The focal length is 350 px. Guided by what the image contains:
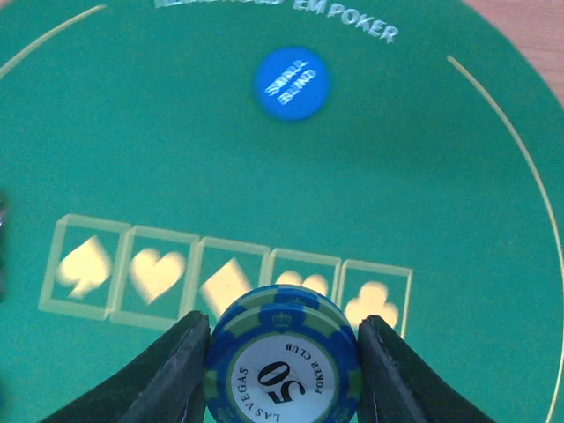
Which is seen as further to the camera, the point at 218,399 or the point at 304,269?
the point at 304,269

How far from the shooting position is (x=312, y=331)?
0.08m

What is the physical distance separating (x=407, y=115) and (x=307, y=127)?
0.07 m

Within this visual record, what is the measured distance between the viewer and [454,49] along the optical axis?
8.96 inches

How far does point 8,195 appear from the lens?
0.22m

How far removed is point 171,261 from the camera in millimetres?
214

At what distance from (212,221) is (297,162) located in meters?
0.07

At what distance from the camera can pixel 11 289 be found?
212 mm

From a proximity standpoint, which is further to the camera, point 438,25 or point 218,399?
point 438,25

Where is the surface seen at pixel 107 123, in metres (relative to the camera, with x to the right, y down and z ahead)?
(-0.113, -0.057, 0.223)

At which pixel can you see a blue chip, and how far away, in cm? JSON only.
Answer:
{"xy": [284, 370], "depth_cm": 8.5}

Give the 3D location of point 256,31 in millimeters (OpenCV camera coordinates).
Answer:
(-18, -120, 229)

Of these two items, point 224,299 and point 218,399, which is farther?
point 224,299

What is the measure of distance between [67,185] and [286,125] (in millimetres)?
146

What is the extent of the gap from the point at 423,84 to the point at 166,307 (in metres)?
0.22

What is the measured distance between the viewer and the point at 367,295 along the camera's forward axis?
21.2 cm

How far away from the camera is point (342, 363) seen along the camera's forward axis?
8.4 cm

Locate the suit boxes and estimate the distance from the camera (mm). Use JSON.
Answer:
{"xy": [159, 273], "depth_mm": 213}

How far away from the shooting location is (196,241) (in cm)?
21.5
